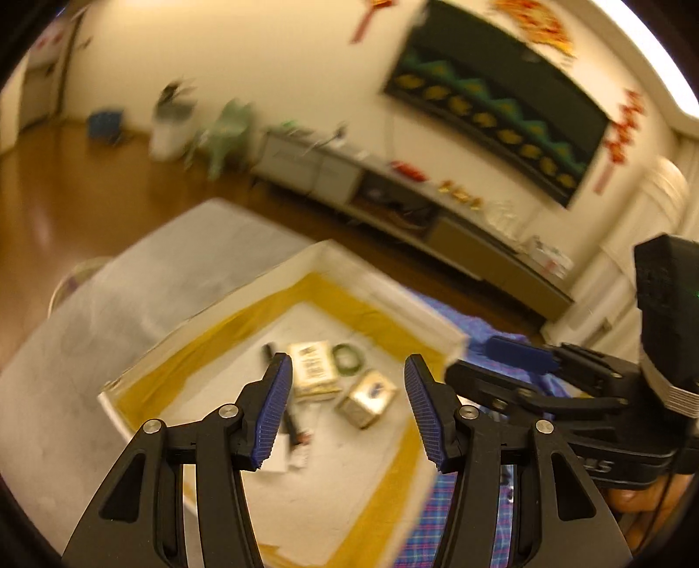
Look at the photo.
So which is further, the spot at pixel x=189, y=299 or the spot at pixel x=350, y=151? Reply in plain English. -> Comparing how far the spot at pixel x=189, y=299 and the spot at pixel x=350, y=151 are from the camera, the farther is the spot at pixel x=350, y=151.
Now determine: the spot at pixel x=539, y=259 or the spot at pixel x=237, y=303, which is farther from the camera? Reply in plain English. -> Of the spot at pixel x=539, y=259 and the spot at pixel x=237, y=303, the one with the larger depth is the spot at pixel x=539, y=259.
Is the spot at pixel x=315, y=227 more than 64 cm from where the picture was taken? -> Yes
For this image, determine the depth of the spot at pixel x=168, y=210. Reply in plain English. -> The camera is separated from the spot at pixel x=168, y=210 by 116 cm.
